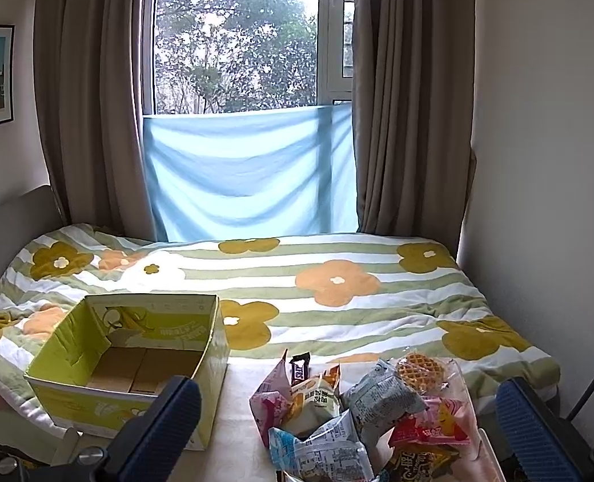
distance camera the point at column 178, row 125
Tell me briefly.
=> The depth is 1566 mm.
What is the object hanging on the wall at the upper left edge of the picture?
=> It is a framed picture, only partly in view.
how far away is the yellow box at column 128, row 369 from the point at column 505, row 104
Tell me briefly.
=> Just about 1362 mm.
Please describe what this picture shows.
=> The picture shows a bedroom with a flower-patterned bed beneath a curtained window, and in front of it an open yellow-green box and a pile of packaged snacks, with dark gripper parts visible on both sides.
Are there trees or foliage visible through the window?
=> Yes, there are.
